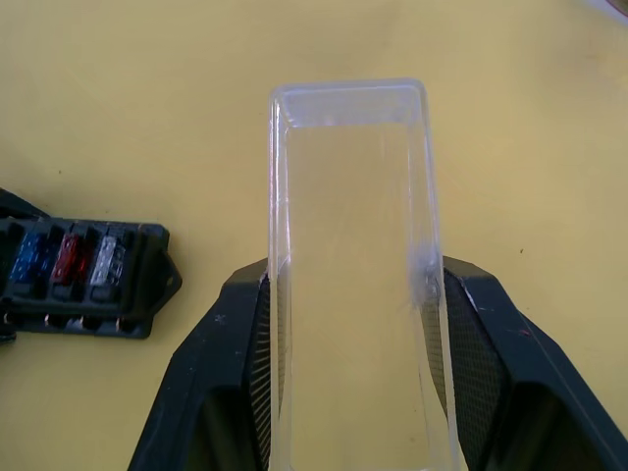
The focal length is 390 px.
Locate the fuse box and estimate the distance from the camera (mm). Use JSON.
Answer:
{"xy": [83, 280], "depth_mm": 134}

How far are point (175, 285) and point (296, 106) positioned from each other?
0.277 ft

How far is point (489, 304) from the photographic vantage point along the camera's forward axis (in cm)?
6.9

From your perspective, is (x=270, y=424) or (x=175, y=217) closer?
(x=270, y=424)

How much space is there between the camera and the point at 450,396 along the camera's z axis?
0.077 m

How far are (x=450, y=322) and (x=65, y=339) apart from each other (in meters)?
0.143

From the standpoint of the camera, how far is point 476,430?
0.067 metres

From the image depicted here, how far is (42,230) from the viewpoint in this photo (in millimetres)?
139

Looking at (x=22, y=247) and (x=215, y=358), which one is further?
(x=22, y=247)

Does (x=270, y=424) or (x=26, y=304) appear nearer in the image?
(x=270, y=424)

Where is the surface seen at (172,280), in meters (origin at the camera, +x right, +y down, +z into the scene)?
(-0.053, 0.017, 0.147)

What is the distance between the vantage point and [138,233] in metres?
0.139

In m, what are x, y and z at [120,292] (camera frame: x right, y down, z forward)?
(-0.067, 0.020, 0.133)

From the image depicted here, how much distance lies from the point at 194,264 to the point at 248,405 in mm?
100

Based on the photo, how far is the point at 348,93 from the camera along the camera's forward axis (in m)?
0.102

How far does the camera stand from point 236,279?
80 mm

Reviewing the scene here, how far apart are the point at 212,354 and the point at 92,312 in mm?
94

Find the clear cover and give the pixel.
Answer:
(347, 245)

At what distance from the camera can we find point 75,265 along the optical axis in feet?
0.439
